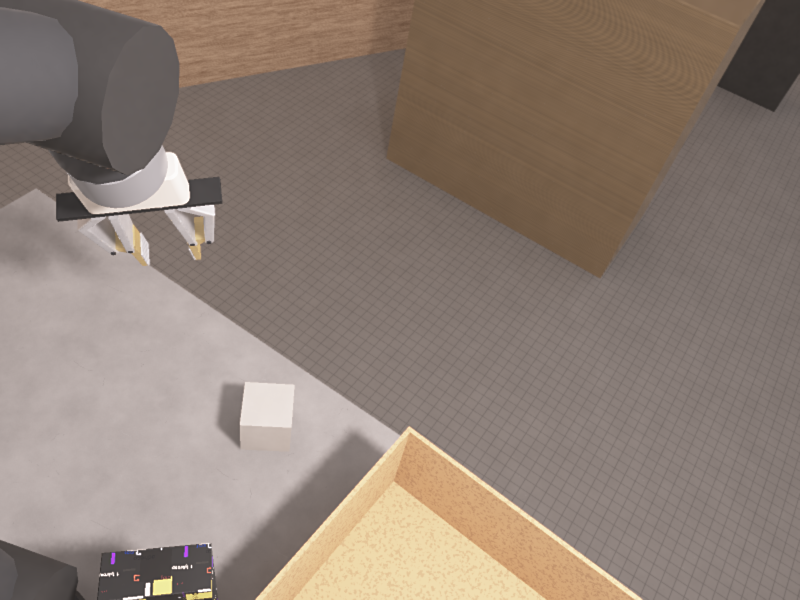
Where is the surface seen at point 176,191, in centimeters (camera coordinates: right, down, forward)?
(-17.7, -8.6, 56.9)

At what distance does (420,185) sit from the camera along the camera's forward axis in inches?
101.35

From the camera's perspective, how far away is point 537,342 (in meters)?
2.19

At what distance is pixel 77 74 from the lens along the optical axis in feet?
1.30

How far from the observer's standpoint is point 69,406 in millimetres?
844

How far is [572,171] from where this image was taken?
2219mm

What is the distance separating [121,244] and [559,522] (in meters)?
1.48

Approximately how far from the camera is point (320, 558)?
74.0 centimetres

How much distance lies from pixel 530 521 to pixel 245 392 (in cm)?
34.7

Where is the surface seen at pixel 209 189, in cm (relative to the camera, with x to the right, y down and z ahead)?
(-15.9, -9.2, 59.9)

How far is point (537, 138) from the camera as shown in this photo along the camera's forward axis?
2219 mm

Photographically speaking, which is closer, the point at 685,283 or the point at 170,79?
the point at 170,79

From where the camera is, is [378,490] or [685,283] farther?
[685,283]

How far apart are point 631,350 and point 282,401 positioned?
1645 millimetres

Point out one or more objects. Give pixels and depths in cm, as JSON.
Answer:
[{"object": "cube", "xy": [266, 417], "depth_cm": 81.1}]

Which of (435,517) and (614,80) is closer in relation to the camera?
(435,517)

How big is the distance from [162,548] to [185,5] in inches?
91.76

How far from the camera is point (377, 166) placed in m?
2.60
